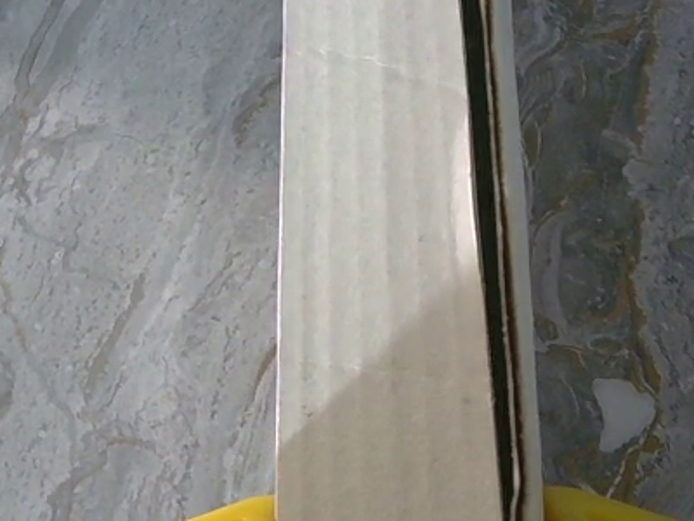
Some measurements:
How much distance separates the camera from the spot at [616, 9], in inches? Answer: 9.5 in.
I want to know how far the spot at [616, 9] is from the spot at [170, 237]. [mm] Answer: 183 mm.
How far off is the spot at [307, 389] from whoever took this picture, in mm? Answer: 88 mm.
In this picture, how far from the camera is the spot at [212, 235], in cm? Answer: 24.8 cm.
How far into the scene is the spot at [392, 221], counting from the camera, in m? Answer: 0.091 m.
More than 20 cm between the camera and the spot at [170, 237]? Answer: Yes.
